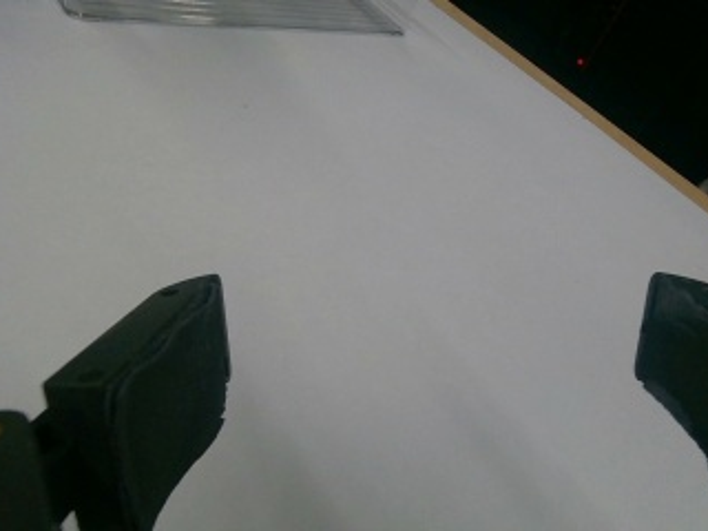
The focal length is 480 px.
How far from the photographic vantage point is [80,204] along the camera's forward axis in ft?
0.609

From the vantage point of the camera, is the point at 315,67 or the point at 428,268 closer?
the point at 428,268

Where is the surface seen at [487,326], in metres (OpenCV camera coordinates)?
(0.058, 0.026, 0.204)

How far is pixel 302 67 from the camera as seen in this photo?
1.017 ft

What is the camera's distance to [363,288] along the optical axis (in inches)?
7.81

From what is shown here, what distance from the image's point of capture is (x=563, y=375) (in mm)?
197

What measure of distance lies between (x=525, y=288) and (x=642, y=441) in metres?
0.081

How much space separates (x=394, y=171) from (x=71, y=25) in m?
0.187

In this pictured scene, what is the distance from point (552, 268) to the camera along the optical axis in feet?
0.804

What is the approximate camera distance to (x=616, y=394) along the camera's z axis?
198 millimetres

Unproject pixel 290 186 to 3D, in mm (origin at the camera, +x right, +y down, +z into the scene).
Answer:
(-29, -37, 227)

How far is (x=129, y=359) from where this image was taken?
6.4 cm

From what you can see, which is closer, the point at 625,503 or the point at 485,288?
the point at 625,503

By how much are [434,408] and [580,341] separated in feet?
0.295

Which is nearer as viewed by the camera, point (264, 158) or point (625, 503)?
point (625, 503)

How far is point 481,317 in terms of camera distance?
20.6cm

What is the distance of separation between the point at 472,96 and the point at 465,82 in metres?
0.021

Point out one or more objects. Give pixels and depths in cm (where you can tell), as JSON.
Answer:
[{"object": "bare white tabletop", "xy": [421, 222], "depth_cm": 23.9}, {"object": "tray", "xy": [233, 16]}]
